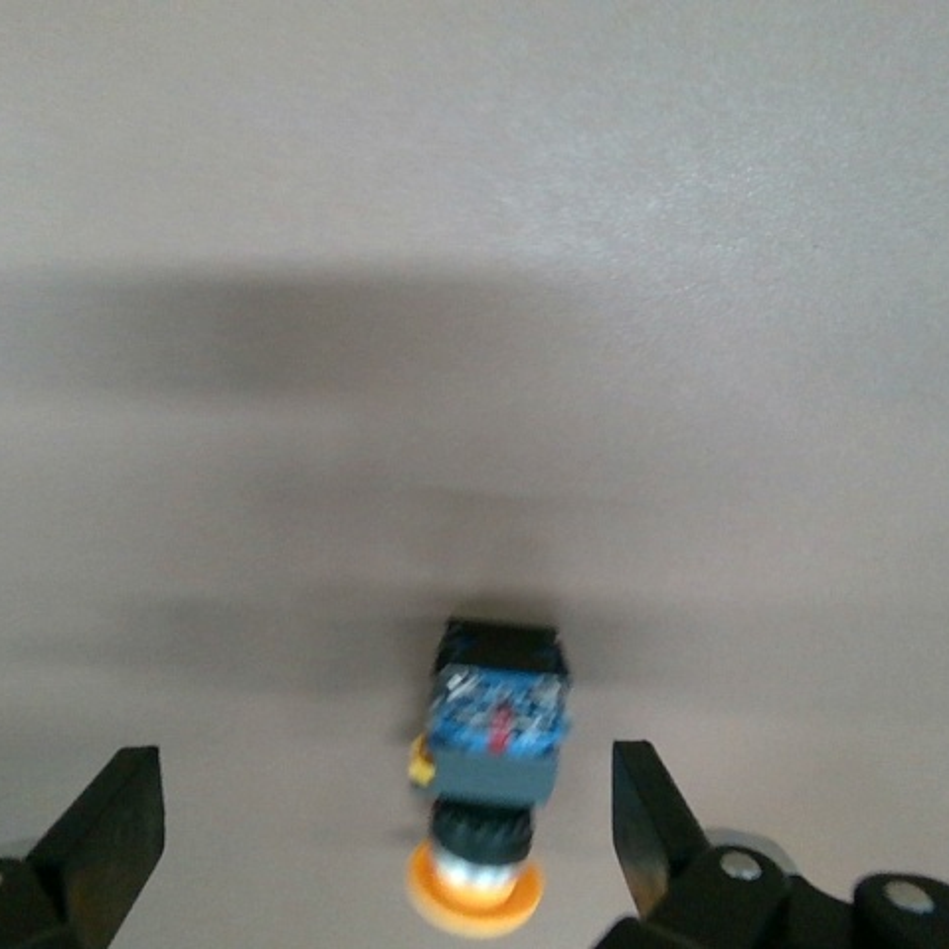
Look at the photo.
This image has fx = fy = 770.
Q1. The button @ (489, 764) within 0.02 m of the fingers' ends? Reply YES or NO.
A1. NO

